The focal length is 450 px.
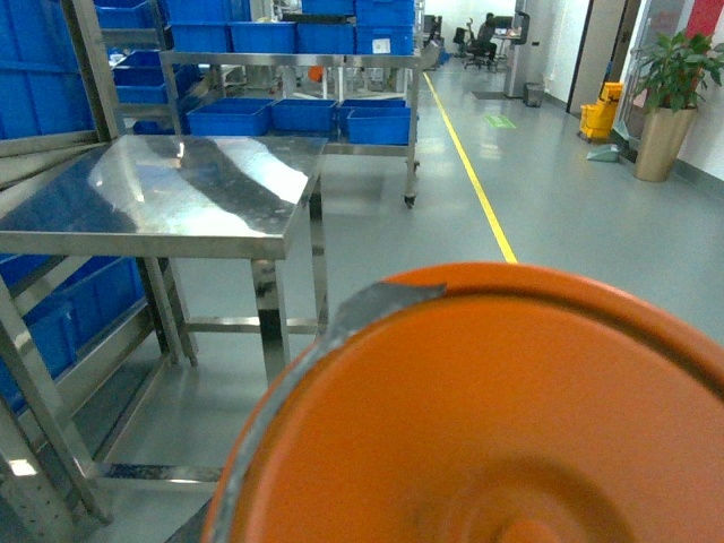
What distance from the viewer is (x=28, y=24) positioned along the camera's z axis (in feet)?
3.224

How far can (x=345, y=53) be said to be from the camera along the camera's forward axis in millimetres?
2685

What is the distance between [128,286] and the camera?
1457 millimetres

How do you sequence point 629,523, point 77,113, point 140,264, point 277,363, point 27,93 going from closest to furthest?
1. point 629,523
2. point 277,363
3. point 27,93
4. point 77,113
5. point 140,264

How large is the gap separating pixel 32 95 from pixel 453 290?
1.234 meters

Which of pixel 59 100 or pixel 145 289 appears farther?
pixel 145 289

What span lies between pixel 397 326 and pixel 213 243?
615 millimetres

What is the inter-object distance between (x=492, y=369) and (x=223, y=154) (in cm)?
107.3

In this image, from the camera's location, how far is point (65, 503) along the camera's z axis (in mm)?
1015

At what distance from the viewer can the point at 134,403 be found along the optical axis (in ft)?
4.403

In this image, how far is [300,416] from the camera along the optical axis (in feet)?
0.333

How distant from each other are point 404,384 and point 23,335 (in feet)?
3.082

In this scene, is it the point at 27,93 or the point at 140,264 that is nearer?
the point at 27,93

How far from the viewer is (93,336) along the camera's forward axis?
50.58 inches

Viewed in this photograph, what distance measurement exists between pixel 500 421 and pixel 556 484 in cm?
1.8

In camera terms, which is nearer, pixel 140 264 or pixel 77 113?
pixel 77 113

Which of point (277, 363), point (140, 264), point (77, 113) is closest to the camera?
point (277, 363)

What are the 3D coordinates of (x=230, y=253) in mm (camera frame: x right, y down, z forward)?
(-211, -41, 684)

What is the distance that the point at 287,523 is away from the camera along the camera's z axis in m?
0.092

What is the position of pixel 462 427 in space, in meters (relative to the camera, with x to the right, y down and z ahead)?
(0.023, 0.036, 0.112)

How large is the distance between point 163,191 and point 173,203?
7.3cm

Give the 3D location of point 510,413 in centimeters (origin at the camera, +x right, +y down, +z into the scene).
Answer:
(3.4, 3.3, 11.2)

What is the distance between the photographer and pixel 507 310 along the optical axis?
121 millimetres
